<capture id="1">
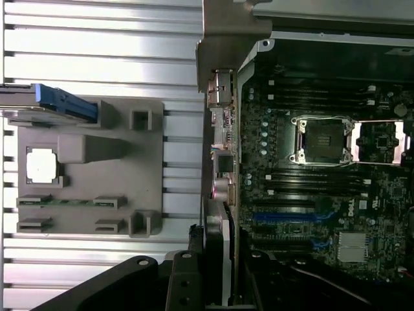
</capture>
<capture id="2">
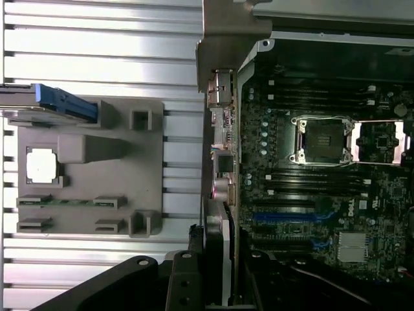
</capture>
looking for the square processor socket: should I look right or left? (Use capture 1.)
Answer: Right
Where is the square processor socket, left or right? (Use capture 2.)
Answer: Right
